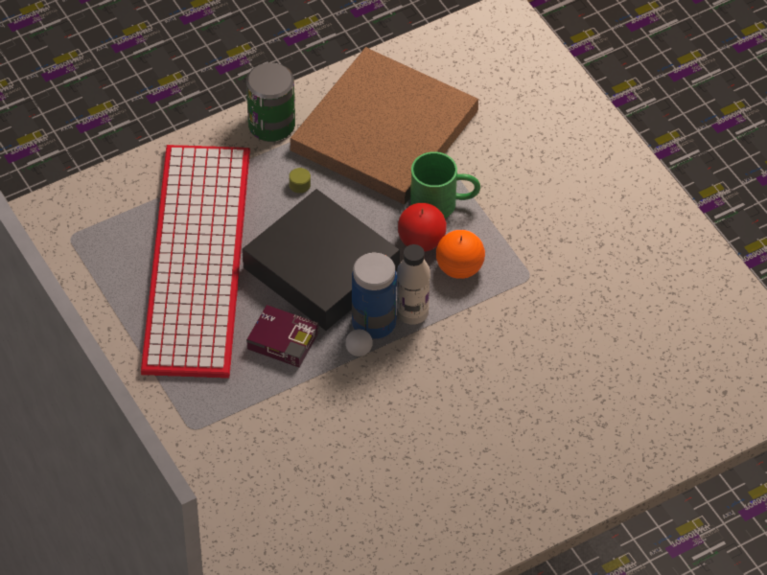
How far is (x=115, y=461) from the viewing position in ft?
12.00

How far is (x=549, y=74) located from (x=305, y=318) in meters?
0.64

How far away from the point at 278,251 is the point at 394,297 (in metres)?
0.21

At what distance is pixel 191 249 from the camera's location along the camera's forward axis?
14.216 feet

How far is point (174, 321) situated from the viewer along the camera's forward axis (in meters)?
4.25

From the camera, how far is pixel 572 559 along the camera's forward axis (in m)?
5.12

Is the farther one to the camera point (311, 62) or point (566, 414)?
point (311, 62)

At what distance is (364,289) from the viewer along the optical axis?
4162 mm

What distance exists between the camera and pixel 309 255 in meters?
4.29

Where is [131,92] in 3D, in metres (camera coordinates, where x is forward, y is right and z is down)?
(5.784, -0.507, -0.393)

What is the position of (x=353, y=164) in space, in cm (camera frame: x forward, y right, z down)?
(441.8, -4.6, -18.9)

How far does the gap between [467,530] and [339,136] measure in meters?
0.73

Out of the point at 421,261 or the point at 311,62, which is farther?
the point at 311,62

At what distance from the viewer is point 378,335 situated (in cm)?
424.1

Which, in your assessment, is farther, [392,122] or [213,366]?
[392,122]

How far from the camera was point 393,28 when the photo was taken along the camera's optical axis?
589.4 cm

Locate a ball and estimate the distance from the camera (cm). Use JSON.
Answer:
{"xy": [359, 342], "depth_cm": 420.5}

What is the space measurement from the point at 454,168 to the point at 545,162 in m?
0.18

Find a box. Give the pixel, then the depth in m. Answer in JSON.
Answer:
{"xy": [314, 257], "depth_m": 4.286}
